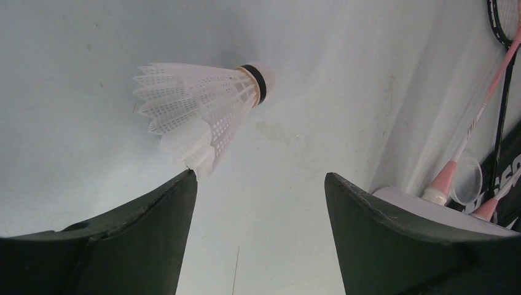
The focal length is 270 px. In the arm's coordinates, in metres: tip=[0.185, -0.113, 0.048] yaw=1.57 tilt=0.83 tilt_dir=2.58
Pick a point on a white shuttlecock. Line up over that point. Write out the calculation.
White shuttlecock: at (199, 98)
Where the gripper would land: (228, 162)
Gap right in the image ≈ -0.024 m
Gap up in the image ≈ 0.045 m
Image right, in the arm's axes = (cos(yaw), sin(yaw)) = (cos(1.57), sin(1.57)) = (0.001, 1.000)
Image up, in the arm's axes = (-sin(yaw), cos(yaw)) = (-1.000, 0.001)
Move = gap right × image right + gap up × image up = -0.024 × (0.001, 1.000) + 0.045 × (-1.000, 0.001) = (-0.045, -0.024) m
Goal = tip + move = (0.185, -0.113) + (-0.045, -0.024) = (0.140, -0.137) m
Distance to move = √((-0.045)² + (-0.024)²) = 0.051 m
Lined up before the move (within 0.02 m)? 0.051 ≥ 0.02, so no
